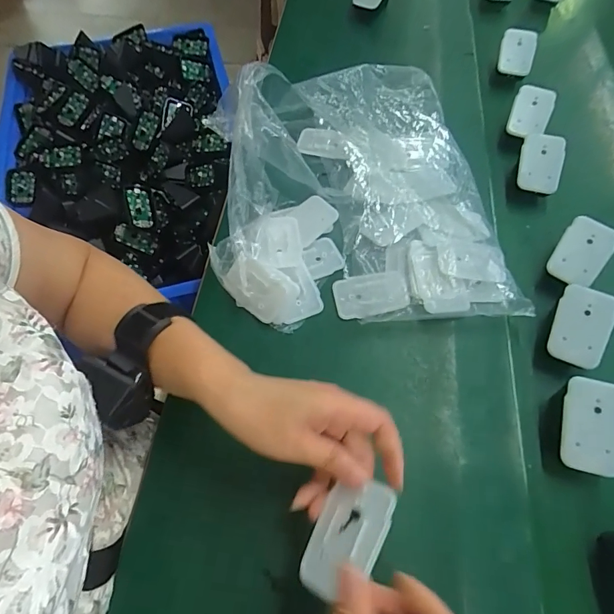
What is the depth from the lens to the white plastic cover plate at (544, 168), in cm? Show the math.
Edge pixels: (545, 134), (536, 193)
Real size parallel to the image plane ≈ 6.5 cm
Size in pixels = √((545 - 536)² + (193 - 134)²) = 60 px
Focal length ≈ 400 px
Distance = focal length · real size / size in pixels = 400 · 6.5 / 60 = 43.3 cm
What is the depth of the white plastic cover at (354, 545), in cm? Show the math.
Edge pixels: (374, 480), (322, 601)
Real size parallel to the image plane ≈ 8.1 cm
Size in pixels = √((374 - 322)² + (601 - 480)²) = 132 px
Distance = focal length · real size / size in pixels = 400 · 8.1 / 132 = 24.5 cm
